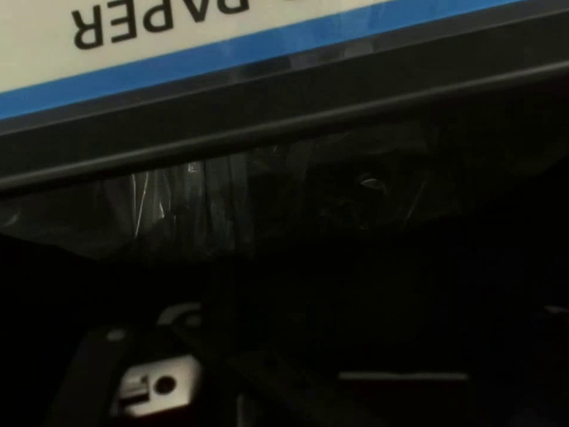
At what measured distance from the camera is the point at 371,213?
521 mm

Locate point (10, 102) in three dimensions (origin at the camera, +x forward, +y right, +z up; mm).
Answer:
(160, -103, 42)

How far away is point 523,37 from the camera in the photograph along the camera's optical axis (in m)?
0.142

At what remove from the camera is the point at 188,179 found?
20.05 inches

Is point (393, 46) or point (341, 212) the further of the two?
point (341, 212)

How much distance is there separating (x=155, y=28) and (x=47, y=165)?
0.064 metres

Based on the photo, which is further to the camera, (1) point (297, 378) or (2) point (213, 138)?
(2) point (213, 138)

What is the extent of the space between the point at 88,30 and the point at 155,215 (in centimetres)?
31.2

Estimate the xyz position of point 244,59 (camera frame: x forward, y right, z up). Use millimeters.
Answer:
(152, -14, 54)

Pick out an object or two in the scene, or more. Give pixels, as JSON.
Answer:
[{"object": "clear plastic liner", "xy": [184, 207]}]

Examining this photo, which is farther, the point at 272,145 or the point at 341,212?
the point at 341,212

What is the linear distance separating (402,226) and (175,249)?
0.878 feet

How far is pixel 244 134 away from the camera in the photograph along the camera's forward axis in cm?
15.0

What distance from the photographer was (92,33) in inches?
6.35

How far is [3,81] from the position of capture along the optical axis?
16.2 centimetres

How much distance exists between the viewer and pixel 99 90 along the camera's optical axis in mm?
157

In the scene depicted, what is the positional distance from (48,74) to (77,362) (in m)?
0.115

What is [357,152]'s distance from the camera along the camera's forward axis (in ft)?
1.710
